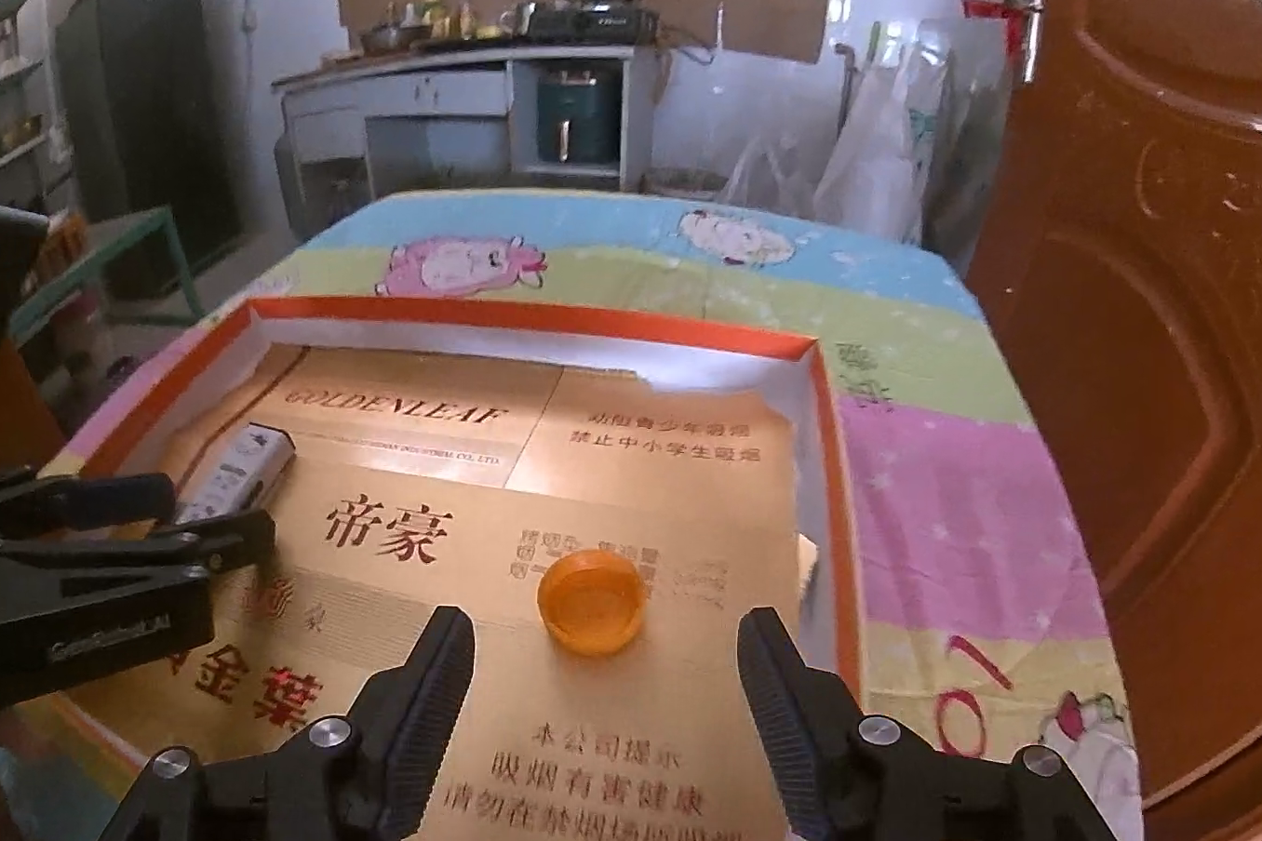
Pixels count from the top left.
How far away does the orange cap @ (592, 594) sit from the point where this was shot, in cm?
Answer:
16
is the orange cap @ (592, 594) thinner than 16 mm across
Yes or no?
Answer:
No
